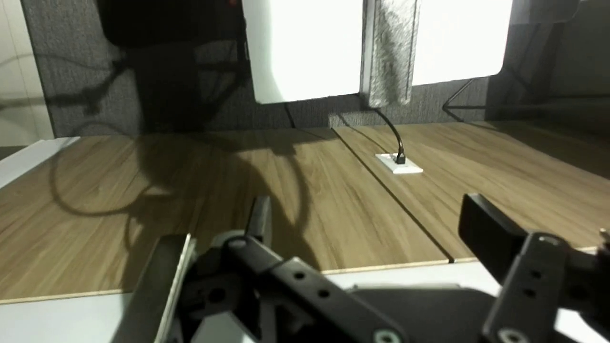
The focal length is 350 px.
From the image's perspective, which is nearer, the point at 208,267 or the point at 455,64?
the point at 208,267

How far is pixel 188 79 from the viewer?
1.25 meters

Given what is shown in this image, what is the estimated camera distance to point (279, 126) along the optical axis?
4.409 ft

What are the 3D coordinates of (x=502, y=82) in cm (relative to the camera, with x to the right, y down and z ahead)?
(79.0, -35.5, 139.4)

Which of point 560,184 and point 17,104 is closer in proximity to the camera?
point 560,184

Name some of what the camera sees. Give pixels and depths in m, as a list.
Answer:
- white socket plate (405, 167): 0.953 m
- dark slab (157, 285): 0.093 m

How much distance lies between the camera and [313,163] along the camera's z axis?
100.0cm

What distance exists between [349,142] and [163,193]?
0.62m

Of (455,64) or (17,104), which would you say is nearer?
(455,64)

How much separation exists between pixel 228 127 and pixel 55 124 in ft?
1.99

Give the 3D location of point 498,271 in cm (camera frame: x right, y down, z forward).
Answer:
(7.3, 3.8, 13.2)

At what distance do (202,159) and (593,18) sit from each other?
1399 mm

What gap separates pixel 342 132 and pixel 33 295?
3.292 feet

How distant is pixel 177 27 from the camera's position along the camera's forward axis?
1.19m

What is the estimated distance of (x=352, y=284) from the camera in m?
0.53

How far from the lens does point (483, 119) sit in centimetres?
143.8

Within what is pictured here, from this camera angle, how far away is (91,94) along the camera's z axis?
1231 mm

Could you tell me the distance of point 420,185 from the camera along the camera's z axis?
2.790 ft
